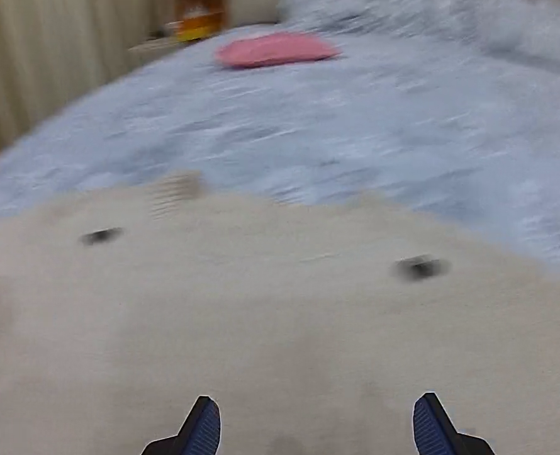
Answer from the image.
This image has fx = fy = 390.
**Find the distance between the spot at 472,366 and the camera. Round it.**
about 17 cm

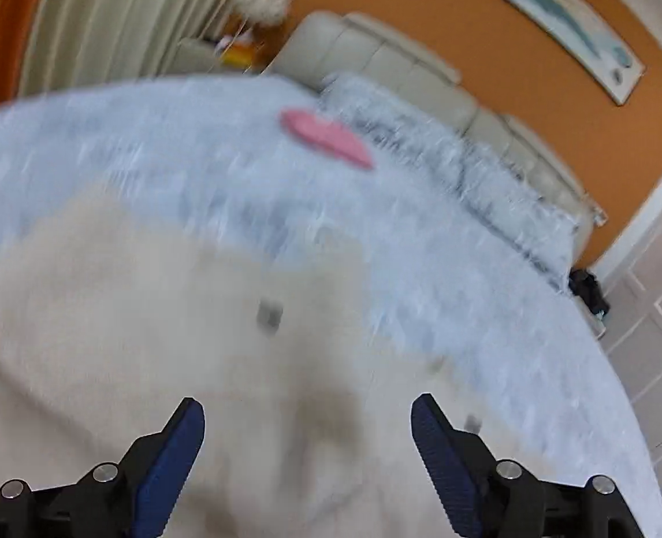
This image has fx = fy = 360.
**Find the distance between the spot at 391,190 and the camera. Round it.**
about 81 cm

